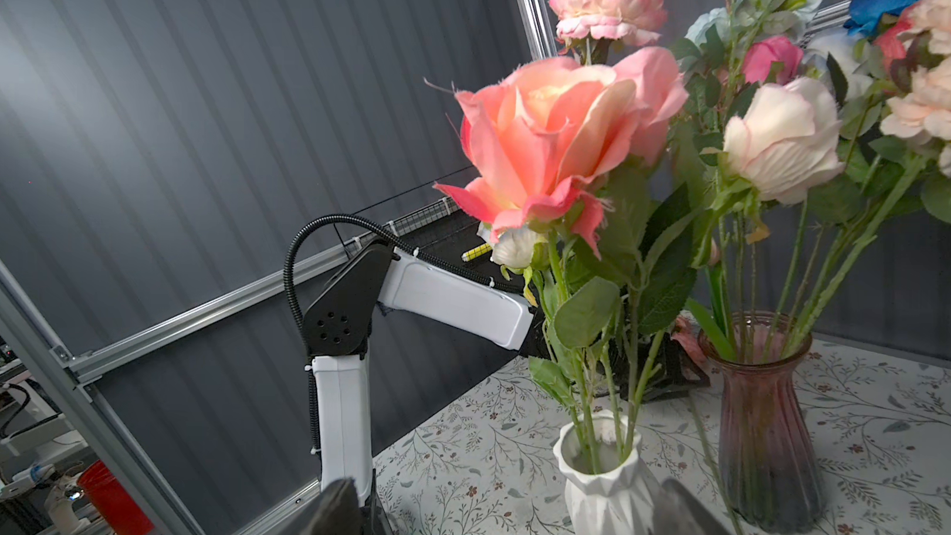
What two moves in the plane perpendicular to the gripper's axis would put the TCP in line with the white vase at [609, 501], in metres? You'd move 0.081 metres to the right and 0.187 metres down.
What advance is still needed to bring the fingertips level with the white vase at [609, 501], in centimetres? That'd be 13.1 centimetres.
